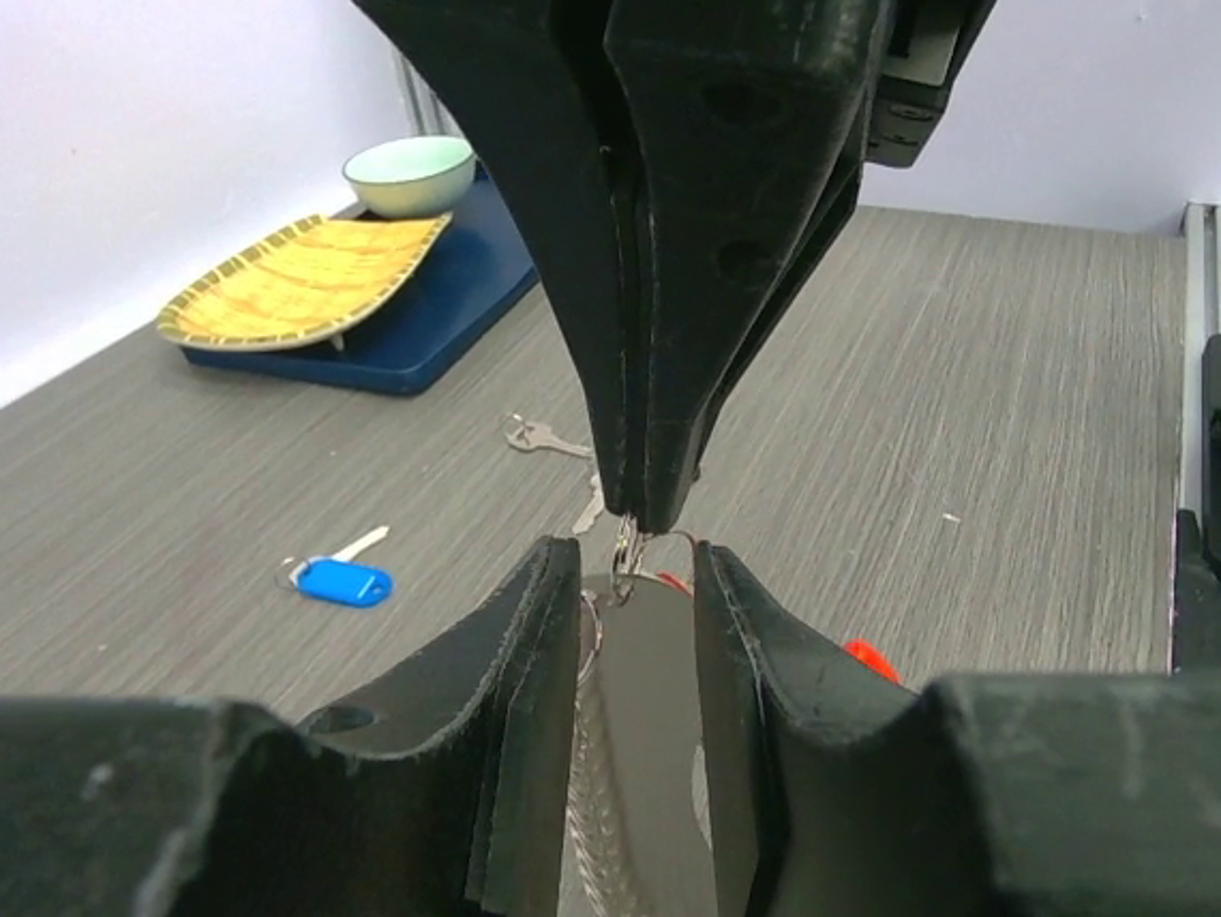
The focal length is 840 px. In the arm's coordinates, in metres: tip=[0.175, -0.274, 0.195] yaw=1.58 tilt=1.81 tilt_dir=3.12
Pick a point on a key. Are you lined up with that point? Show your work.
Key: at (528, 438)
Going straight down, the gripper lands at: (636, 561)
Offset right in the image ≈ -0.084 m
Offset up in the image ≈ 0.288 m
Image right, in the arm's axes = (cos(yaw), sin(yaw)) = (cos(1.58), sin(1.58)) = (-0.009, 1.000)
Image up, in the arm's axes = (-sin(yaw), cos(yaw)) = (-1.000, -0.009)
Move = offset right · image right + offset up · image up = -0.084 · (-0.009, 1.000) + 0.288 · (-1.000, -0.009) = (-0.287, -0.087) m
Goal = tip + move = (0.175, -0.274) + (-0.287, -0.087) = (-0.112, -0.361) m
Length of the move = √((-0.287)² + (-0.087)²) = 0.300 m
Lined up (within 0.02 m)? 0.300 ≥ 0.02, so no
